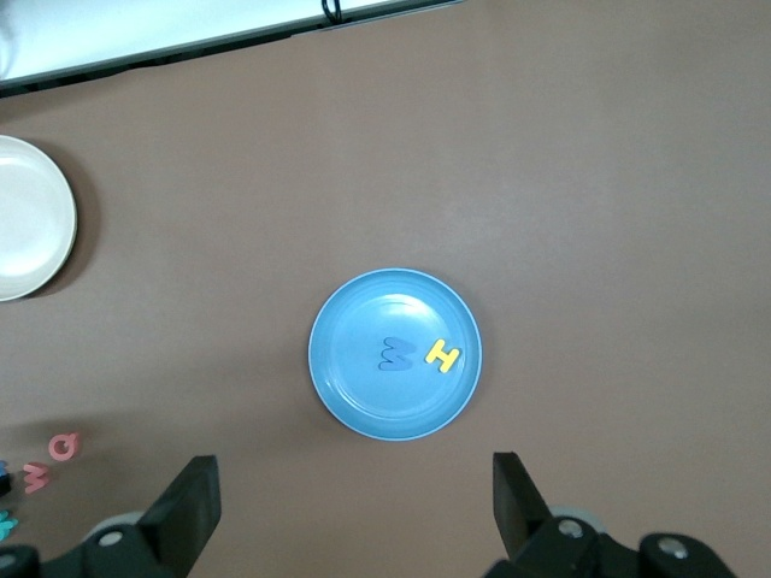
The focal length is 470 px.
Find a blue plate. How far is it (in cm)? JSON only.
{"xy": [394, 349], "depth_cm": 54.7}
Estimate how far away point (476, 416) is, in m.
0.55
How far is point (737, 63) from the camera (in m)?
0.54
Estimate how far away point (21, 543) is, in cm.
57.7
